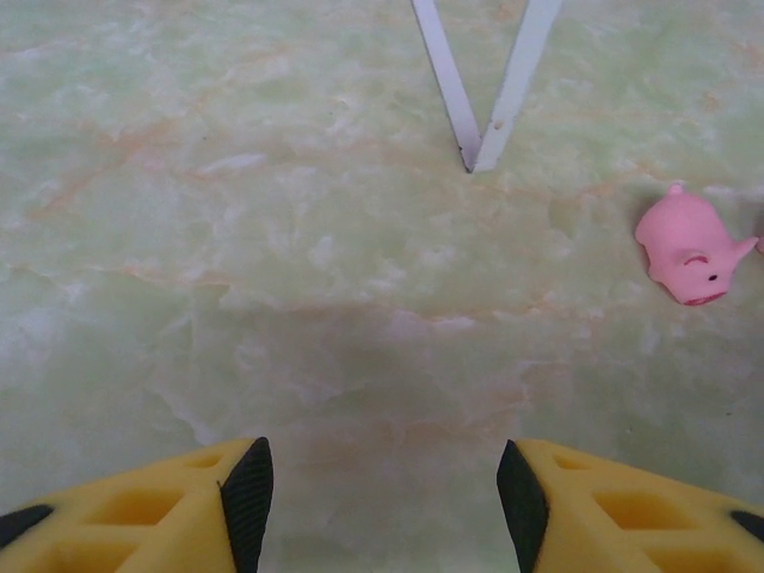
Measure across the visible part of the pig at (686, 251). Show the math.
True size: about 3.6 cm
Edges: (662, 284), (716, 212)
Apparent size = sqrt((716 - 662)^2 + (284 - 212)^2) = 90 px
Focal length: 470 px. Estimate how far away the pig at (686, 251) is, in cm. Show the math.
Distance = focal length * true size / apparent size = 470 * 3.6 / 90 = 18.8 cm
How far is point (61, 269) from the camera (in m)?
0.192
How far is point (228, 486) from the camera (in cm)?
7.0
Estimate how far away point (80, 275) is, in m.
0.191
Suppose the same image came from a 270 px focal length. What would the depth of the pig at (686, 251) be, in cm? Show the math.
Distance = focal length * true size / apparent size = 270 * 3.6 / 90 = 10.8 cm
